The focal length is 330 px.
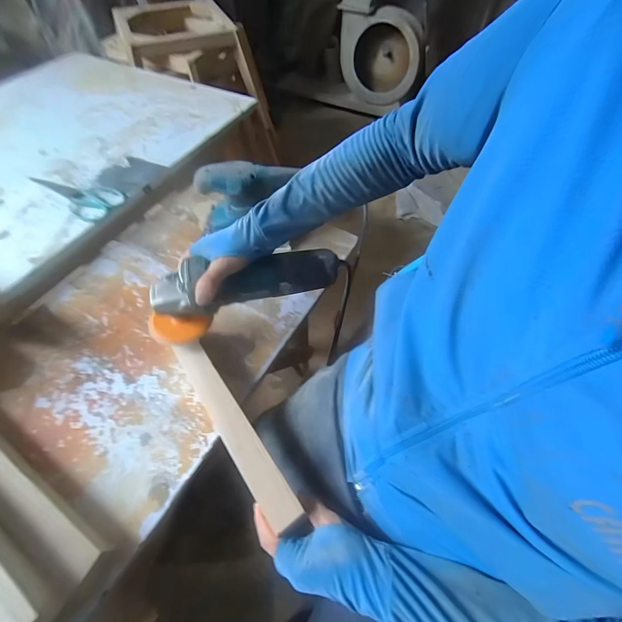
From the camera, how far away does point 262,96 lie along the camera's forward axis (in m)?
1.567

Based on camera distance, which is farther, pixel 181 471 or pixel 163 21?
pixel 163 21

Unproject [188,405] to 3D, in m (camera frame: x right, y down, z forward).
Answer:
(-0.190, 0.146, 0.512)

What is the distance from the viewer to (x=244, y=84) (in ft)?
5.130

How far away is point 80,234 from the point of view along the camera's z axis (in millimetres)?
667

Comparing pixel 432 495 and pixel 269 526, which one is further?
pixel 269 526

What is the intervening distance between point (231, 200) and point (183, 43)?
1222mm

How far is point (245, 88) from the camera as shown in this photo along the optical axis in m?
1.581

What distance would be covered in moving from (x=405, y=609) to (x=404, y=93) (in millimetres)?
2856

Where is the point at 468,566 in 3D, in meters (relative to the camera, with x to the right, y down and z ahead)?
(0.158, 0.257, 0.332)

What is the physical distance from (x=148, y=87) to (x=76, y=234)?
651mm

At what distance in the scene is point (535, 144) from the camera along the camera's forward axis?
19.8cm

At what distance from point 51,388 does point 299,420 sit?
39.7cm

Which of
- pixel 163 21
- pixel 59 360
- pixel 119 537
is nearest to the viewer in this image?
pixel 119 537

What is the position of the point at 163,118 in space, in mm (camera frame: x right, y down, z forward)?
(-417, -546, 938)

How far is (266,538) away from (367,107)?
9.265ft

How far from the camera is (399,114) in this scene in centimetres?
37.4

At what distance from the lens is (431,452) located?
28.5 cm

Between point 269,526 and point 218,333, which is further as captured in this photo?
point 218,333

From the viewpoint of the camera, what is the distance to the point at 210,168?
1.994ft

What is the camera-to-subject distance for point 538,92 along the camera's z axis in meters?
0.198

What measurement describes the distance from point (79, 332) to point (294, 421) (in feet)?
1.364

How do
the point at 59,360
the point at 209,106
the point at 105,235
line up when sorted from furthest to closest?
the point at 209,106 → the point at 105,235 → the point at 59,360
